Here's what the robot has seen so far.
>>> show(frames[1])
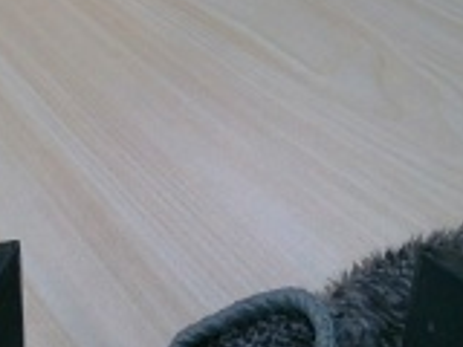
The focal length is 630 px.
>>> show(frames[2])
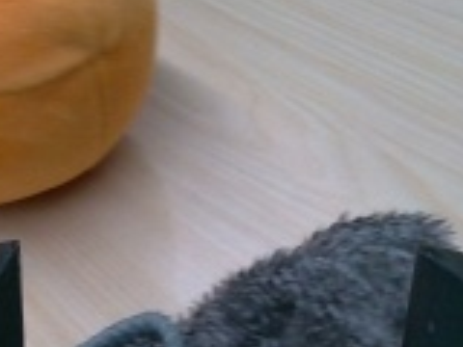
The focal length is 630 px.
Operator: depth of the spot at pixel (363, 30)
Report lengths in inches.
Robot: It's about 11.2 inches away.
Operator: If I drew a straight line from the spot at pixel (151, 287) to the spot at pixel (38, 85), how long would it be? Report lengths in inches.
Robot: I'd say 2.6 inches.
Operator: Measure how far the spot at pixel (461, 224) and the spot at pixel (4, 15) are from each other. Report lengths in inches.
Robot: About 5.7 inches, straight-line.
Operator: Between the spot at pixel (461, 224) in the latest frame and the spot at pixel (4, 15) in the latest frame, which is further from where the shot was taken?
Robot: The farther one is the spot at pixel (461, 224) in the latest frame.
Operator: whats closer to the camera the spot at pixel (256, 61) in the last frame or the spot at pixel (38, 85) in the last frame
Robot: The spot at pixel (38, 85) in the last frame, by the look of it.
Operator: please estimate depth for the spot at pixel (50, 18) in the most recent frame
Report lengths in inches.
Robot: About 6.4 inches.
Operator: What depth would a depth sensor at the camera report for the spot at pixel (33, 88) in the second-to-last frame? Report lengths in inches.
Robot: Estimated at 8.8 inches.
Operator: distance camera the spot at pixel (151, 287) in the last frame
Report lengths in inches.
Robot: Roughly 7.1 inches.
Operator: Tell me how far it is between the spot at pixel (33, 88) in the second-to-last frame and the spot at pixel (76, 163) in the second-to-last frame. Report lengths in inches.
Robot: My estimate is 1.7 inches.
